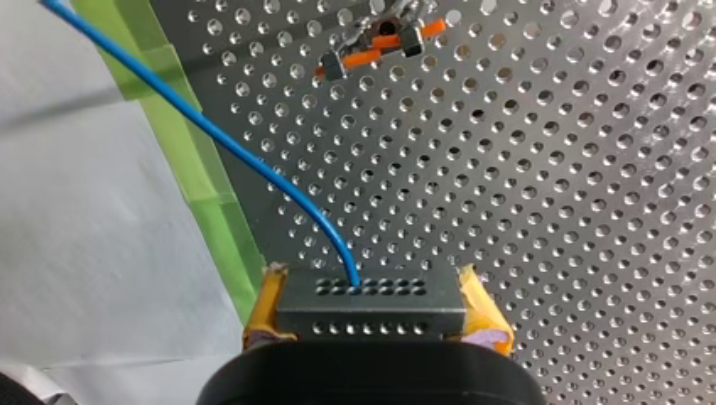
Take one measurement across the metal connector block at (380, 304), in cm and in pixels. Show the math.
Actual size ≈ 3.9 cm
Edge pixels: (279, 306), (461, 304)
Size in the image = √((461 − 279)² + (306 − 304)²) = 182 px
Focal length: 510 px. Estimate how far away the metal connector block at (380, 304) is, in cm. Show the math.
Depth = focal length × actual size ÷ size in the image = 510 × 3.9 ÷ 182 = 10.9 cm
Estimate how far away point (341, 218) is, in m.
0.373
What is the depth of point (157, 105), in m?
0.349
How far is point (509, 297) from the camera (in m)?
0.380
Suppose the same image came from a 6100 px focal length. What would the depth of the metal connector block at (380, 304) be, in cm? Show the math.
Depth = focal length × actual size ÷ size in the image = 6100 × 3.9 ÷ 182 = 130.7 cm
